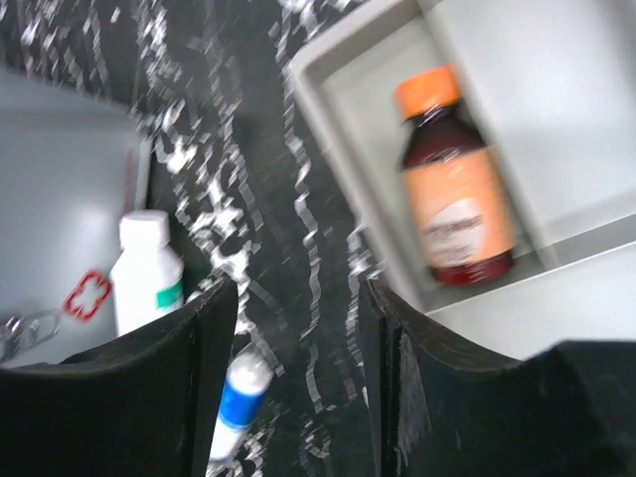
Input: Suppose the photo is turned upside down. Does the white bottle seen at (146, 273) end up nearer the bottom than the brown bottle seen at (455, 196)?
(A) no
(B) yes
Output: A
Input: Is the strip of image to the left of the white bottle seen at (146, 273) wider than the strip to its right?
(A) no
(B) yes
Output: A
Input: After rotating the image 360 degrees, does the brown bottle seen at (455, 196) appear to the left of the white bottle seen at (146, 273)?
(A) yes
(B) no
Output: B
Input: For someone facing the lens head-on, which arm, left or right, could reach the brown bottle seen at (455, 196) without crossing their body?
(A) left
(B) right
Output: A
